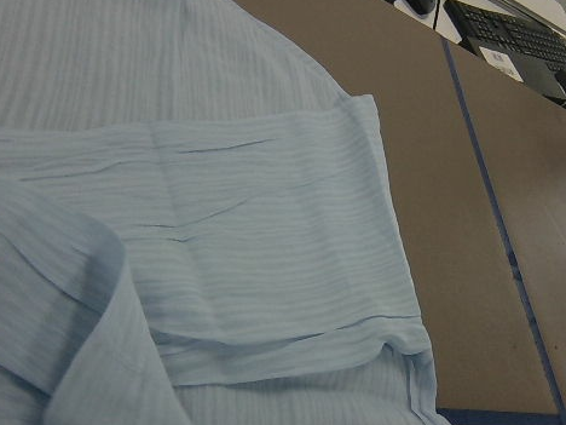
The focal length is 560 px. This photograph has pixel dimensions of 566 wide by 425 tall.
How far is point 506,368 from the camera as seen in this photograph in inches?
14.61

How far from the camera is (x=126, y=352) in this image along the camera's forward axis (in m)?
0.23

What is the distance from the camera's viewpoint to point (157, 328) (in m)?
0.24

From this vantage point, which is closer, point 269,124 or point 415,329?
point 415,329

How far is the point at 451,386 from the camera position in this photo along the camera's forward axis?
333 mm

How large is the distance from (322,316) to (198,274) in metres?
0.07

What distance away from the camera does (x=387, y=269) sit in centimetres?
34.0

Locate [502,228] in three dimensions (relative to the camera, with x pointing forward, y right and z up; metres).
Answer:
(0.464, 0.185, -0.013)

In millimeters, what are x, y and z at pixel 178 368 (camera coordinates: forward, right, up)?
(236, -44, -65)

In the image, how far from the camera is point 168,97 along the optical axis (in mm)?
320

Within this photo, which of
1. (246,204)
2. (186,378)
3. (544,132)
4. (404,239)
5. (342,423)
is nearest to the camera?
(186,378)

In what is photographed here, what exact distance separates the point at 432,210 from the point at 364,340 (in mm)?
159

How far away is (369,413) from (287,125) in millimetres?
186

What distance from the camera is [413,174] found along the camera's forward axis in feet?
1.40

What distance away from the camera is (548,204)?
54.1 cm

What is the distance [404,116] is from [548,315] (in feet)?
0.65

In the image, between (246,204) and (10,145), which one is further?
(246,204)

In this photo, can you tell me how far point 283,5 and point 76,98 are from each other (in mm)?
213

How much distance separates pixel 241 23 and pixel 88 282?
0.23 metres

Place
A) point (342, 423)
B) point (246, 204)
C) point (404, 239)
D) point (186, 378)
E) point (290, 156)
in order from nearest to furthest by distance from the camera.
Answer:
point (186, 378)
point (342, 423)
point (246, 204)
point (290, 156)
point (404, 239)

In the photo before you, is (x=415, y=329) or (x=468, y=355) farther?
(x=468, y=355)

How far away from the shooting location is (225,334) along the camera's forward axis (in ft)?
0.84

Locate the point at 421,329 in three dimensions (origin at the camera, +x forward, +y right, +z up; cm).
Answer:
(31.6, 7.9, -6.7)
